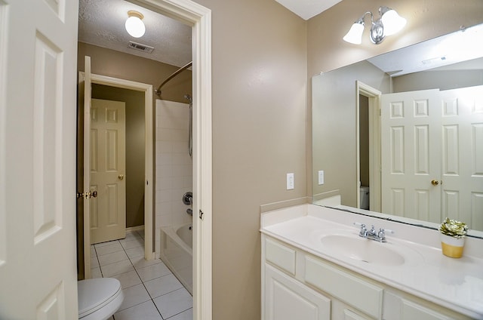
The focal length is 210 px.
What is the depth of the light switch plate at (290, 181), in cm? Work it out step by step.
Edge pixels: (290, 173), (290, 189)
True size ~ 12.9 cm
Size in the image = 189 - 173 = 16 px
Distance from the camera = focal length * true size / size in the image = 210 * 12.9 / 16 = 169.3 cm
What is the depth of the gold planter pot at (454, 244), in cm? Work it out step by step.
Edge pixels: (440, 239), (465, 239)
True size ~ 12.1 cm
Size in the image = 465 - 440 = 25 px
Distance from the camera = focal length * true size / size in the image = 210 * 12.1 / 25 = 101.6 cm
